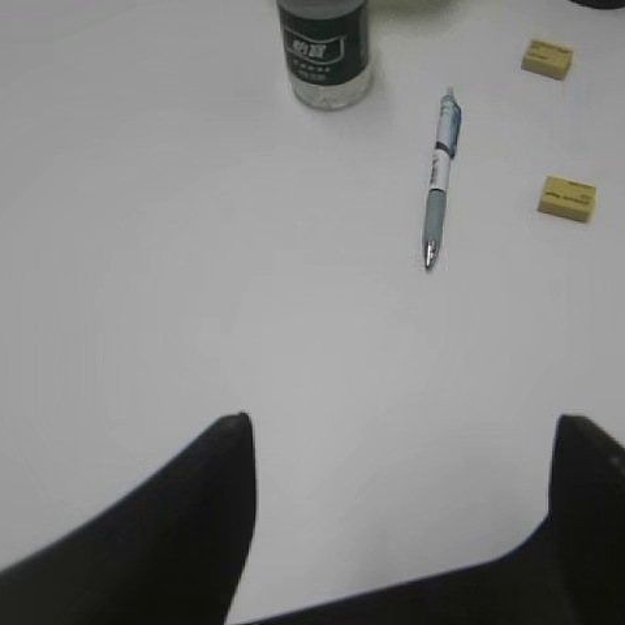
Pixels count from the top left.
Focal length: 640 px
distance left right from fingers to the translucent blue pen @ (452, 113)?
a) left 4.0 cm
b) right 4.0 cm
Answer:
b
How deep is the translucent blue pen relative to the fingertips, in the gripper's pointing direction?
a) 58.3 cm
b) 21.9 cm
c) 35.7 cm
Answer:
c
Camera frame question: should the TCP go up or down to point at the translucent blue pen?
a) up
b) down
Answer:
a
